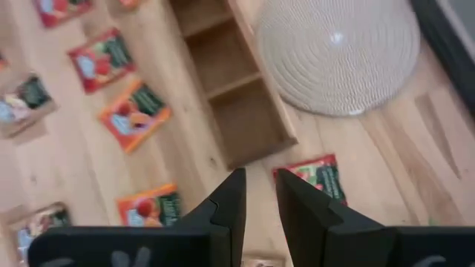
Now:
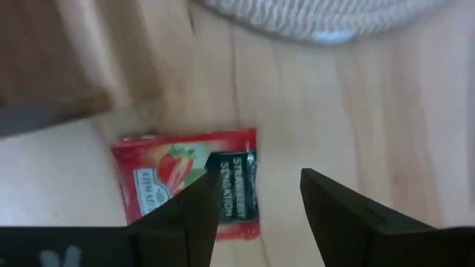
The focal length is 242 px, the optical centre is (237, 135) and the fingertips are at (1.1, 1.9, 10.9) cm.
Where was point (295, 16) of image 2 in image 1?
[339, 107]
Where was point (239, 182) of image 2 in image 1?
[332, 180]
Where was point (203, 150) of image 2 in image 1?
[313, 167]
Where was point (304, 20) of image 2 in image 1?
[343, 108]
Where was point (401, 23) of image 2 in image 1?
[382, 102]
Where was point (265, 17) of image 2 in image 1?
[328, 110]
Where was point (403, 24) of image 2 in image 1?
[383, 102]
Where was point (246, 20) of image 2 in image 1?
[320, 112]
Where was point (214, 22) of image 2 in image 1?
[307, 115]
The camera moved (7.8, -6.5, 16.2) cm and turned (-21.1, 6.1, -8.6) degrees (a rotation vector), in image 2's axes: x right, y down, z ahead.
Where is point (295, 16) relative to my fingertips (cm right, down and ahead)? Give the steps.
Same point in image 1: (339, 107)
Lens distortion: small
With the camera's turn undone = (339, 107) rotated by (21.1, -6.1, 8.6) degrees = (329, 27)
Disparity in x = 329 - 295 = 34 px
Pixels from centre = 329 - 237 = 92 px
Depth = (focal length * move right - pixels from centre * move ahead) / disparity = (242 * 7.8 - 92 * 16.2) / 34 = (1887.6 - 1490.4) / 34 = 397.2 / 34 = 11.7 cm
Right of the camera = (x - centre x) * depth / focal length = (295 - 237) * 11.7 / 242 = 2.8 cm
Down from the camera = (y - centre y) * depth / focal length = (16 - 135) * 11.7 / 242 = -5.8 cm
From the fingertips = (right, down, depth) - fingertips = (2.8, -5.8, 11.7) - (1.1, 1.9, 10.9) = (1.7, -7.7, 0.8) cm
Between the fingers? no
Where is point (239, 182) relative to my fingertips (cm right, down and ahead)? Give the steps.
Same point in image 1: (332, 180)
Lens distortion: small
With the camera's turn undone = (332, 180) rotated by (21.1, -6.1, 8.6) degrees = (302, 101)
Disparity in y = 101 - 182 = -81 px
Pixels from centre = 101 - 135 = -34 px
Depth = (focal length * move down - pixels from centre * move ahead) / disparity = (242 * (-6.5) - (-34) * 16.2) / (-81) = (-1573 - (-550.8)) / (-81) = -1022.2 / (-81) = 12.6 cm
Right of the camera = (x - centre x) * depth / focal length = (239 - 237) * 12.6 / 242 = 0.1 cm
Down from the camera = (y - centre y) * depth / focal length = (182 - 135) * 12.6 / 242 = 2.4 cm
From the fingertips = (right, down, depth) - fingertips = (0.1, 2.4, 12.6) - (1.1, 1.9, 10.9) = (-1.0, 0.5, 1.7) cm
Between the fingers? maybe
